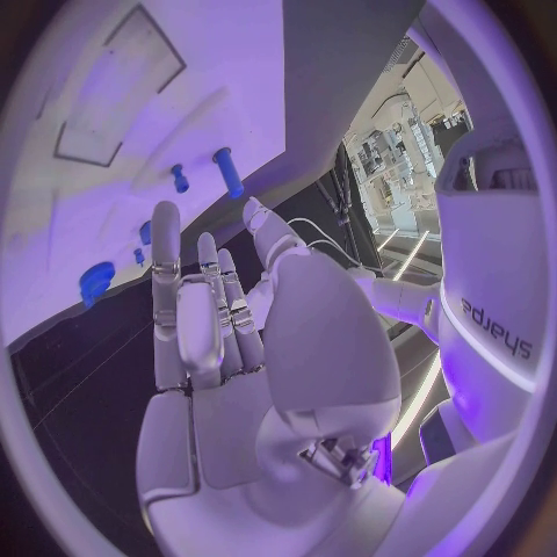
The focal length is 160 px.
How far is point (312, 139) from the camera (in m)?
0.237
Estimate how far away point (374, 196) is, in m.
2.979
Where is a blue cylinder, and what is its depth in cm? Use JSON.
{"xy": [223, 157], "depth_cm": 13.4}
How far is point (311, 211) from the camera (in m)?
0.660
